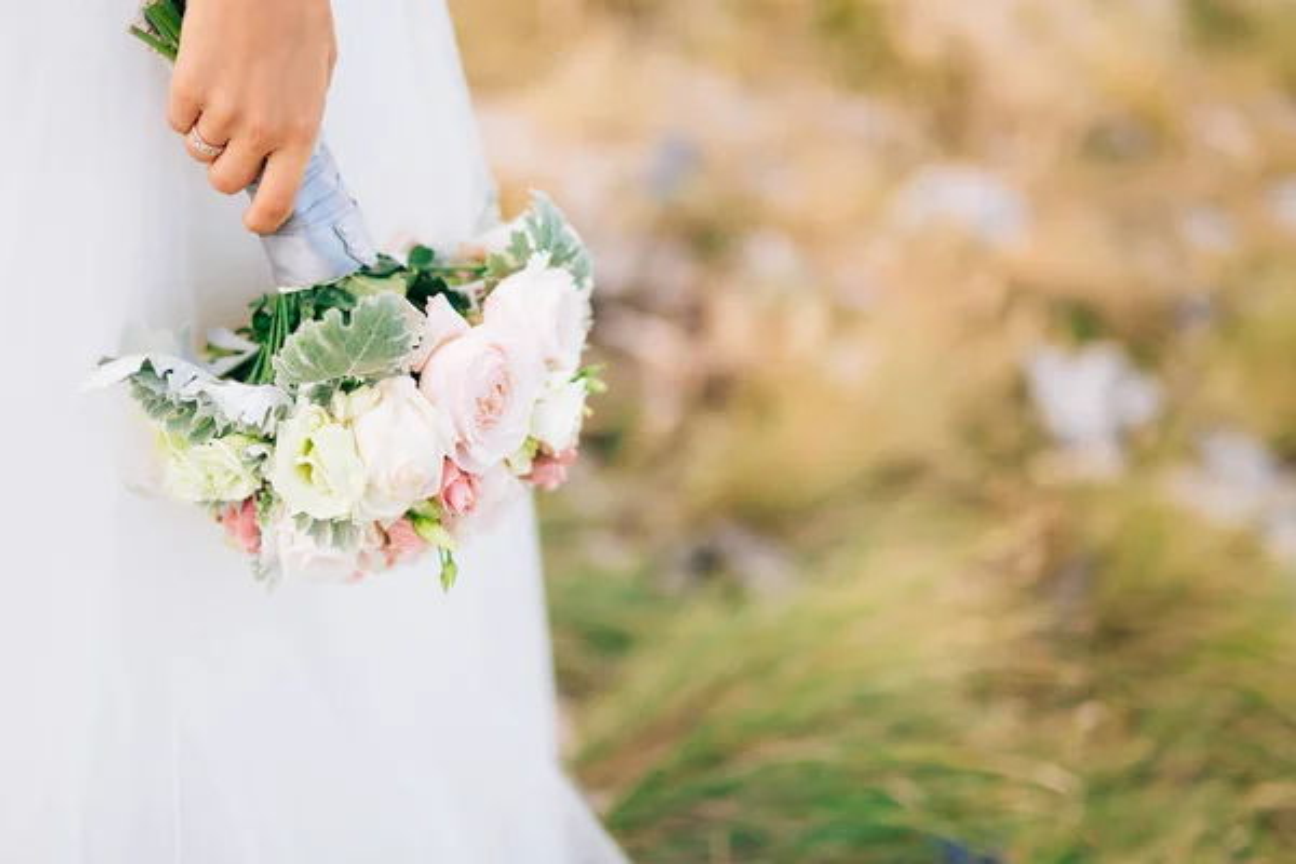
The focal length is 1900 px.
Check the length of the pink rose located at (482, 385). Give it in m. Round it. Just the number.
0.09
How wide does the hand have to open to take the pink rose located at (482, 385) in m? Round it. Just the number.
0.06
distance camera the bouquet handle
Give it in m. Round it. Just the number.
1.05
